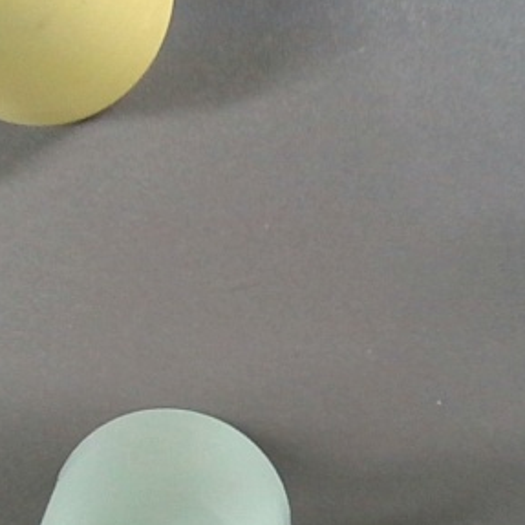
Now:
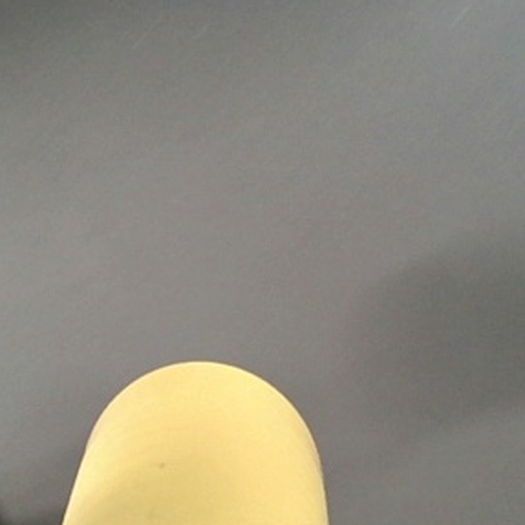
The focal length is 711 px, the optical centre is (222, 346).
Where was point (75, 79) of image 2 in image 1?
out of view
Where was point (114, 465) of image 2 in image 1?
moved
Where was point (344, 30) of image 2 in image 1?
out of view
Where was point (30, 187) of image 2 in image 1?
out of view
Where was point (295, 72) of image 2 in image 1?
out of view
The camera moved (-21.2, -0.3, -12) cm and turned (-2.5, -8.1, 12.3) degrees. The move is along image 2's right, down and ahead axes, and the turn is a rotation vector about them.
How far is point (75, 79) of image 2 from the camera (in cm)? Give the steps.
In image 1: out of view, so can't triangulate
Estimated depth ≈ 33.0 cm
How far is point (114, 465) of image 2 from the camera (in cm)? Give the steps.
In image 1: it moved, so can't triangulate
Estimated depth ≈ 16.4 cm
